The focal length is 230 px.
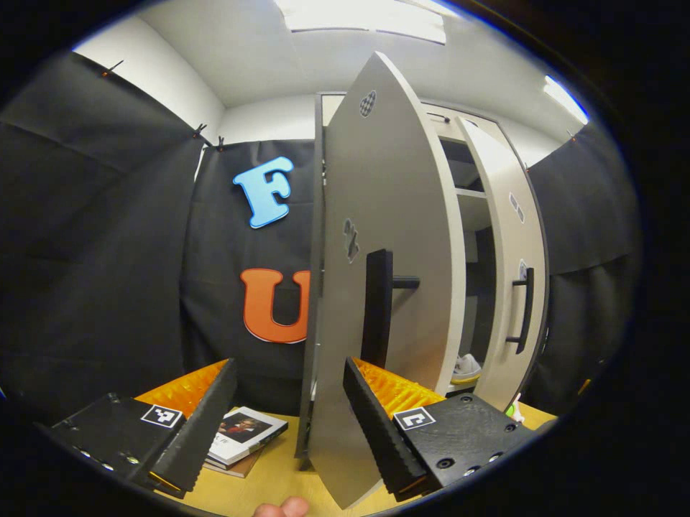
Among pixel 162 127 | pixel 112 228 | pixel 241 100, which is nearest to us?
pixel 112 228

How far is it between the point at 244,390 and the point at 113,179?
100.4 centimetres

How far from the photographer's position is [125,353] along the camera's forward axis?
394mm

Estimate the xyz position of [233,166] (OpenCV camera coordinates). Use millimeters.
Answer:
(-496, -491, 893)

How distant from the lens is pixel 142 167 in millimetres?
483

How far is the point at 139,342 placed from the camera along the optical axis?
1.517 feet

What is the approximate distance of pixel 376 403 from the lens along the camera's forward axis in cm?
8.8

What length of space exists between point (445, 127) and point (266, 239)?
29.87 inches

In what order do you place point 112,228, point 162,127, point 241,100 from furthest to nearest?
1. point 241,100
2. point 162,127
3. point 112,228

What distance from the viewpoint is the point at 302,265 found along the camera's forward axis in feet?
2.788

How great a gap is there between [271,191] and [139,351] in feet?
2.872

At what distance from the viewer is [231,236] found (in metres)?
0.829

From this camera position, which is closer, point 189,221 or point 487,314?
point 487,314

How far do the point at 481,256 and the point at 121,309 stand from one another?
1.130m

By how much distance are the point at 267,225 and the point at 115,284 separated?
24.41 inches

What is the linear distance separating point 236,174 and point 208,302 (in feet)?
2.146

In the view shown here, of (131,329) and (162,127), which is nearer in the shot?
(131,329)

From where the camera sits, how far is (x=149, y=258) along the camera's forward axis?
0.550 m

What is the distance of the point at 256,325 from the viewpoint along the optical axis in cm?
77.4

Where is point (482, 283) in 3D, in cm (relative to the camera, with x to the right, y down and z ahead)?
(44.3, 8.7, 63.2)

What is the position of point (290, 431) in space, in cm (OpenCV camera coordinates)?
(-14.1, 65.2, 53.9)

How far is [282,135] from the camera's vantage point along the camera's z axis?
50.91 inches
